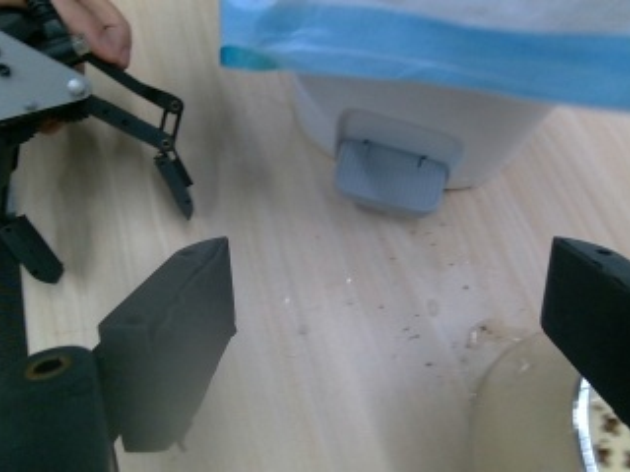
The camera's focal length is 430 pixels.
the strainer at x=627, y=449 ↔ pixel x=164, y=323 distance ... 16.1 cm
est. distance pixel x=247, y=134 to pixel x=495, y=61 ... 21.7 cm
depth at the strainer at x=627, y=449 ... 14.0 cm
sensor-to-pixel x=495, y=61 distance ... 11.9 cm
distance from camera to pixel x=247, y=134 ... 31.0 cm
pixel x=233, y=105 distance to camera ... 32.0 cm
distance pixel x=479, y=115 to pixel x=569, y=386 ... 13.1 cm
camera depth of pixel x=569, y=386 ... 13.7 cm
